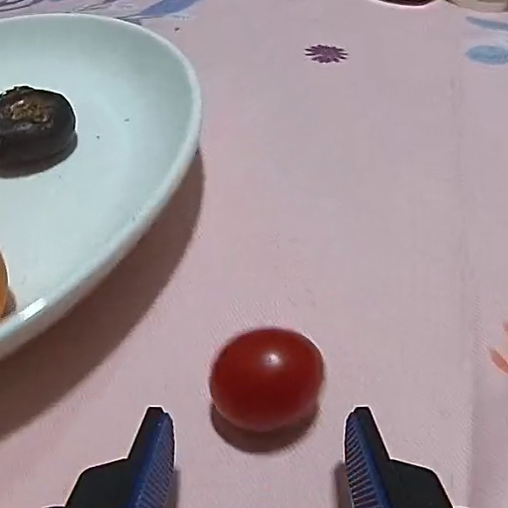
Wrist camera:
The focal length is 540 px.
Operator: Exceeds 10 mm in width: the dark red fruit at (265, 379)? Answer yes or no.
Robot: Yes
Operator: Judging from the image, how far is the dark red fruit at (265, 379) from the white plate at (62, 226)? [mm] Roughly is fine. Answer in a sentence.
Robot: A string stretched from the dark red fruit at (265, 379) to the white plate at (62, 226) would measure 109 mm.
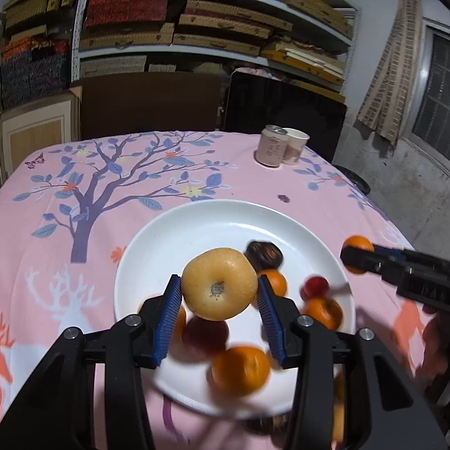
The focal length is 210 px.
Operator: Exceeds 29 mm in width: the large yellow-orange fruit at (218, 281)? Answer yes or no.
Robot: Yes
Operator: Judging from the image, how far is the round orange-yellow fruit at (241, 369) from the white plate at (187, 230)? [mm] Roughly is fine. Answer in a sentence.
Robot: A string stretched from the round orange-yellow fruit at (241, 369) to the white plate at (187, 230) would measure 178 mm.
